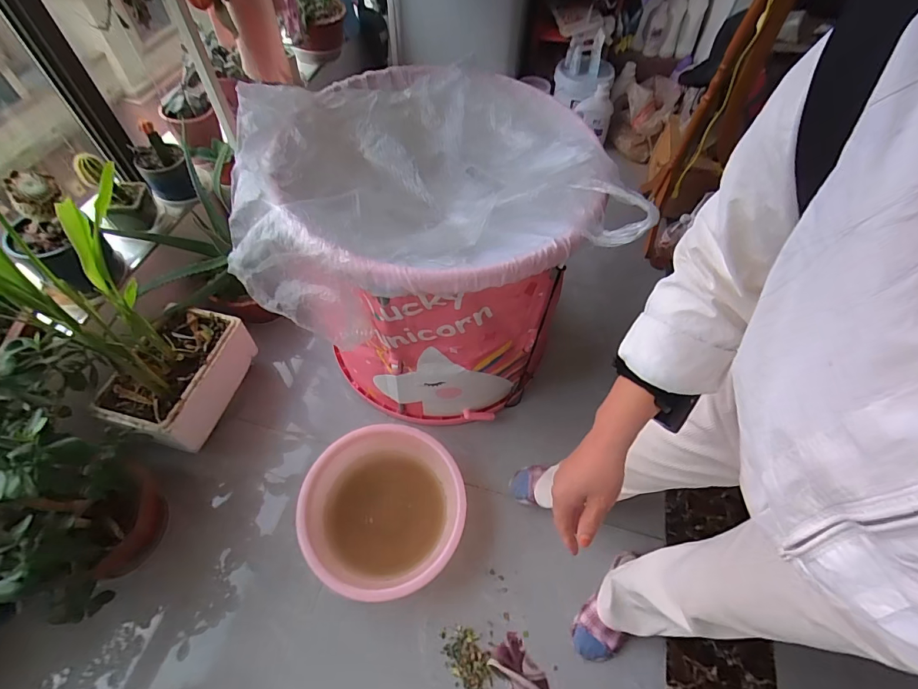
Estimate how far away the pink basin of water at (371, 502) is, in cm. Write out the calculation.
Endpoints: (381, 424), (381, 602)
True span ≈ 42.8 cm
Span in the image = 602 - 424 = 178 px
Focal length ≈ 430 px
Depth = focal length * true span / span in the image = 430 * 42.8 / 178 = 103.4 cm
